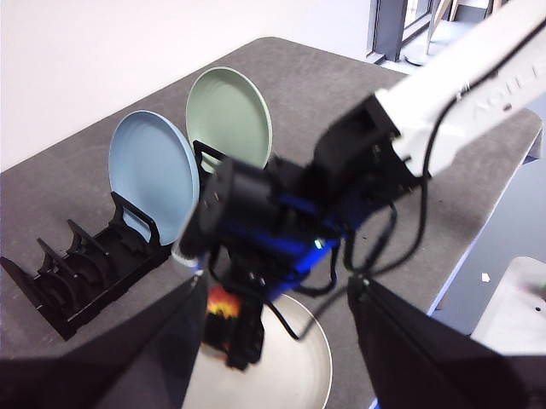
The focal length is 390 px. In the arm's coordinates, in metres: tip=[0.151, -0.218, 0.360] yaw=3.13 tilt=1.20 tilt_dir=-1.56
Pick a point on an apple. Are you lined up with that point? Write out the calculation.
Apple: at (223, 302)
Going straight down, the gripper lands: below the picture
Gap right in the picture ≈ -0.058 m
Gap up in the picture ≈ 0.121 m
Picture right, in the arm's axes = (cos(yaw), sin(yaw)) = (cos(3.13), sin(3.13)) = (-1.000, 0.012)
Picture up, in the arm's axes = (-sin(yaw), cos(yaw)) = (-0.012, -1.000)
Move = gap right * picture right + gap up * picture up = -0.058 * (-1.000, 0.012) + 0.121 * (-0.012, -1.000) = (0.057, -0.122) m
New position = tip + move = (0.151, -0.218) + (0.057, -0.122) = (0.208, -0.340) m
Length of the move = sqrt(0.057^2 + (-0.122)^2) = 0.135 m
Lined up (within 0.02 m)? 0.135 >= 0.02, so no
